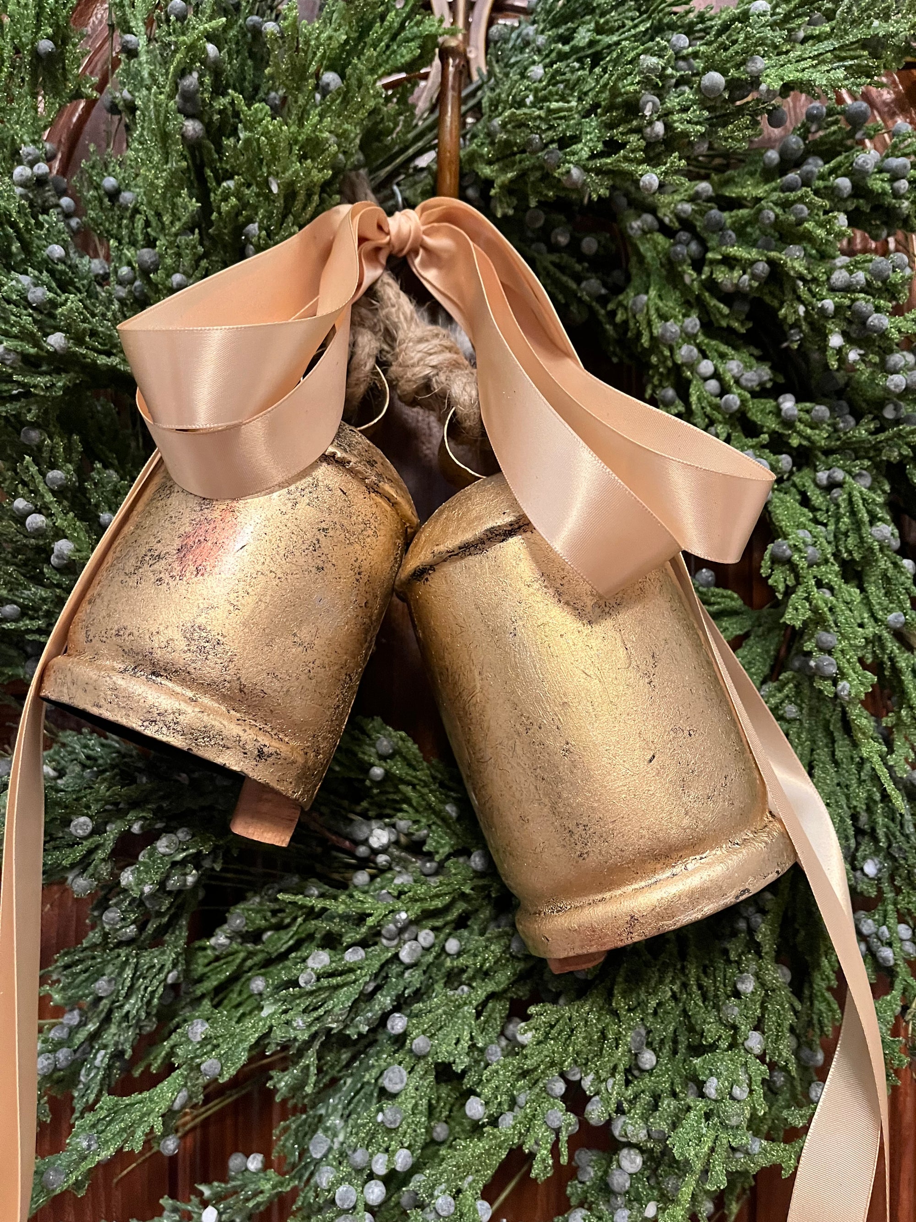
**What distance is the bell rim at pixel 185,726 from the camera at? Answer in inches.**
It's roughly 13.8 inches from the lens.

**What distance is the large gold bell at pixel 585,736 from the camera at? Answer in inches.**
It's roughly 14.3 inches from the lens.

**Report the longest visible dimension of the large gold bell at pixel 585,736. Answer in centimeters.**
Around 15.8 centimeters, longest side.

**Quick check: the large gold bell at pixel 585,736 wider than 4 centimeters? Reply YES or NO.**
YES

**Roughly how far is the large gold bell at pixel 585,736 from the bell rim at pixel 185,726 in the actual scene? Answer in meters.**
About 0.126 meters apart.

